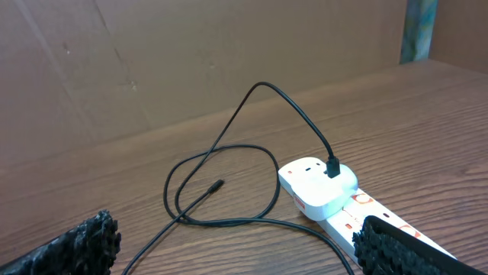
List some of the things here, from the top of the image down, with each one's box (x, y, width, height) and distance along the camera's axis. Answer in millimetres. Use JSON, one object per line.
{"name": "black cable", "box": [123, 82, 231, 193], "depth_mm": 261}
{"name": "white power strip", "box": [278, 157, 177, 107], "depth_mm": 257}
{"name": "white plug adapter", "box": [278, 157, 80, 64], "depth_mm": 259}

